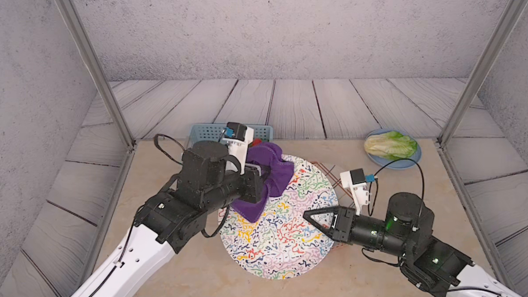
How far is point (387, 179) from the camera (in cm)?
113.5
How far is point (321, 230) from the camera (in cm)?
63.5
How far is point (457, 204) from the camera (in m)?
1.067
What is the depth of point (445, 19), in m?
0.938
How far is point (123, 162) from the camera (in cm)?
123.8
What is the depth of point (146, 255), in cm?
45.0
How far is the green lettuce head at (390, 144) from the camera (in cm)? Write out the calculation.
Edge pixels: (365, 138), (415, 151)
Actual span ≈ 17.6 cm
Span in pixels = √((415 - 365)² + (151 - 138)²) = 52 px
Focal length ≈ 330 px
Distance = focal length · actual span / span in pixels = 330 · 17.6 / 52 = 111.7 cm
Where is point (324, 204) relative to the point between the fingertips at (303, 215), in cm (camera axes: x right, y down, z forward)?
4.3, -2.2, 0.0
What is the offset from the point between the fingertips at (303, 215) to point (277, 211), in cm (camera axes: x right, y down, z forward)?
-5.1, -0.5, 1.9
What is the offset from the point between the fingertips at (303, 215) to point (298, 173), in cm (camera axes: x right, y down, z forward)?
-0.8, -8.3, 2.5
